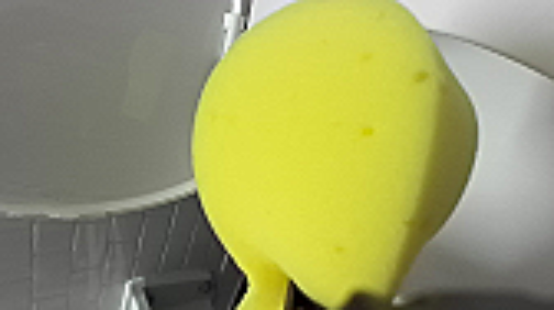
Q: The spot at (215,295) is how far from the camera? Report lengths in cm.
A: 111.4 cm.
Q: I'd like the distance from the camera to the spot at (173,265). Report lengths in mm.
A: 937 mm.
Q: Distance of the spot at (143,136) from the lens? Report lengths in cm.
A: 39.0 cm.
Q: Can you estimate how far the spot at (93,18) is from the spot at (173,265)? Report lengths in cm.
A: 80.2 cm.
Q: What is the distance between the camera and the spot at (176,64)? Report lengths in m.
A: 0.380 m.
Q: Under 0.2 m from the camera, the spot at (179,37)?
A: No.
